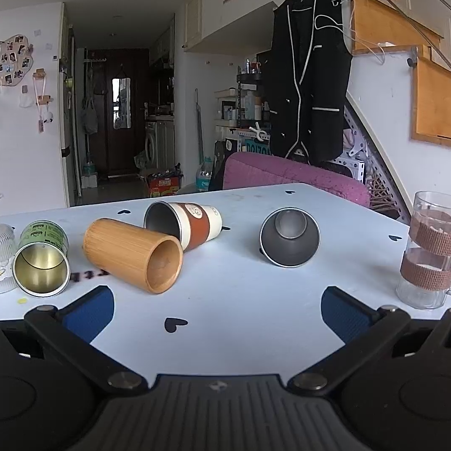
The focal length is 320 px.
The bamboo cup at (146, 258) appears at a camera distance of 33.5 cm.
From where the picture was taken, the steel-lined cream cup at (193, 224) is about 44.1 cm away.
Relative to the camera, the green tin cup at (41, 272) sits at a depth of 34.9 cm.
